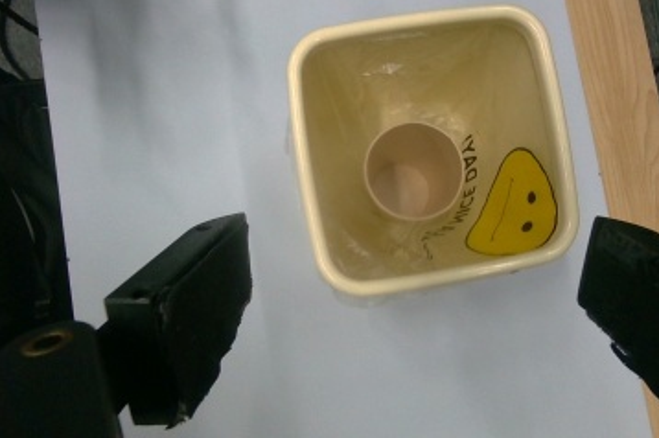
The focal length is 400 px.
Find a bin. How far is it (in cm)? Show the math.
Position in the image: (427, 276)
Endpoints: (299, 171), (563, 123)
Apparent span = √((563 − 299)² + (171 − 123)²) = 268 px
True span ≈ 15.8 cm
Distance = focal length × true span ÷ apparent span = 400 × 15.8 ÷ 268 = 23.6 cm
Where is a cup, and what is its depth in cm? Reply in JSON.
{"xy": [413, 170], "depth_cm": 36.9}
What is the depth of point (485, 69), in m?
0.29
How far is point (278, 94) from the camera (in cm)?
37.1
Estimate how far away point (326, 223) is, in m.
0.23
